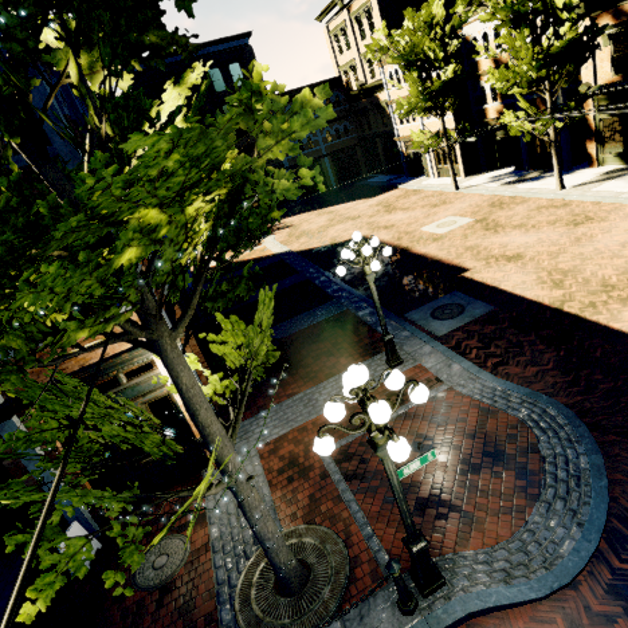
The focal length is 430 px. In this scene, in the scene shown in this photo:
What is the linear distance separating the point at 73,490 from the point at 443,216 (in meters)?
21.2

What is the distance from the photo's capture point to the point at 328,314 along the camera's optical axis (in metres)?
15.5

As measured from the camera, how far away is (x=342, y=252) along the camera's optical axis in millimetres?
9836

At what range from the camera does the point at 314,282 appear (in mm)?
19117

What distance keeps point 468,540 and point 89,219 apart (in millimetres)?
6602

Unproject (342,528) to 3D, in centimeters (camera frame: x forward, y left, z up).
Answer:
(743, -53, -362)

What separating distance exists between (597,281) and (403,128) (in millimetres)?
25660

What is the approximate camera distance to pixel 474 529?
6603 millimetres

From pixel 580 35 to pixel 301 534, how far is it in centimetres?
2006

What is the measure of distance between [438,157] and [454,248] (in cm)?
1632

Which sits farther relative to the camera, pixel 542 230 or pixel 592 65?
pixel 592 65

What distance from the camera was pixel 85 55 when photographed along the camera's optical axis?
3.47m

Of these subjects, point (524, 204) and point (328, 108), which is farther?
point (524, 204)

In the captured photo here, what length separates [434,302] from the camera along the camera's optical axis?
546 inches

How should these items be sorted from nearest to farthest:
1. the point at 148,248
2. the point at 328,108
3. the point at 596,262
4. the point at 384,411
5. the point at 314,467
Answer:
the point at 328,108
the point at 148,248
the point at 384,411
the point at 314,467
the point at 596,262

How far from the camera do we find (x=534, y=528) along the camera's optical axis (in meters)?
6.27

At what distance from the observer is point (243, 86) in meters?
3.40

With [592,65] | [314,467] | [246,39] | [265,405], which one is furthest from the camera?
[246,39]

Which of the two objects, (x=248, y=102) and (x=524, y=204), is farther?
(x=524, y=204)

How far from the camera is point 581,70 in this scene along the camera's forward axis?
1962cm

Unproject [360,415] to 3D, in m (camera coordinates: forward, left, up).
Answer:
(4.87, -0.54, -1.13)

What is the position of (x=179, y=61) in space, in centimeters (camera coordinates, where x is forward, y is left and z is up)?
(3695, 1129, 2159)

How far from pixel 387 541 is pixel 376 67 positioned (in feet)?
121
